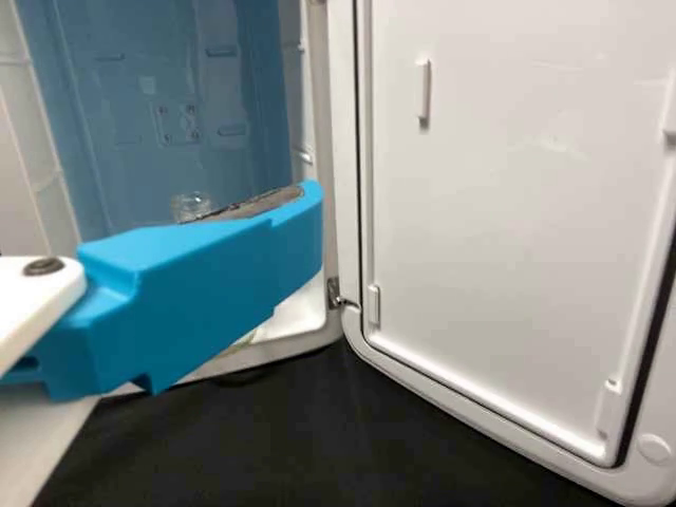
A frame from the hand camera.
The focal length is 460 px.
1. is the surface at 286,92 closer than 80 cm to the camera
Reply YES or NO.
YES
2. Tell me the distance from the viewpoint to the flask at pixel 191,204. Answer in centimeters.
Approx. 36.9 cm
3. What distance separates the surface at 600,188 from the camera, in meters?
Approx. 0.240 m
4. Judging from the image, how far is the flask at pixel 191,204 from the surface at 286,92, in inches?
Approx. 5.5 in
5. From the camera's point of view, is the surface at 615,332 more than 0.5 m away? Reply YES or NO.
NO
